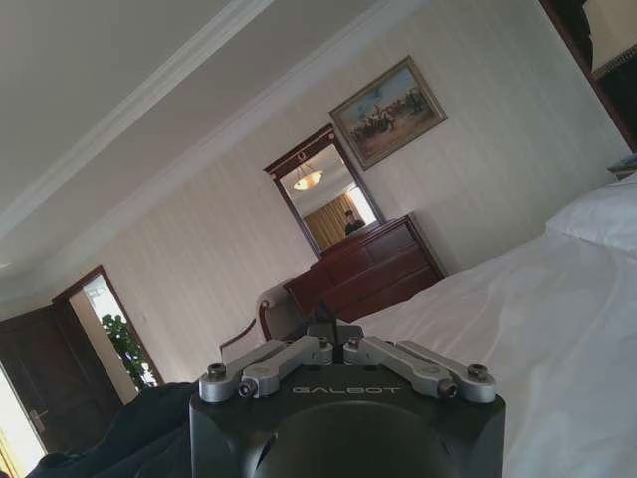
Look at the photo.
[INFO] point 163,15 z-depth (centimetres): 229
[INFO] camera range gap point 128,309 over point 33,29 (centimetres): 247
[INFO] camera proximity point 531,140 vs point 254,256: point 531,140
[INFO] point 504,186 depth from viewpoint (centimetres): 310
